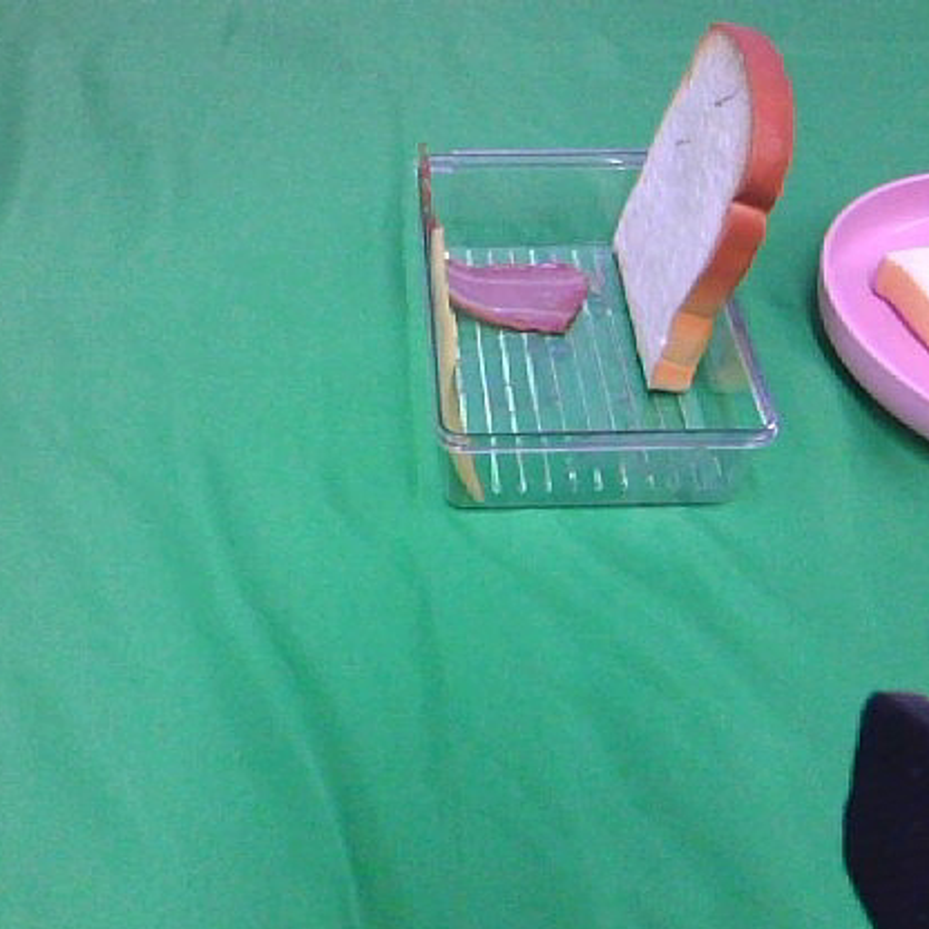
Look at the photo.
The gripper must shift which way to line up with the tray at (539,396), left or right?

right

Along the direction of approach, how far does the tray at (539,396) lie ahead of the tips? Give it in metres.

0.380

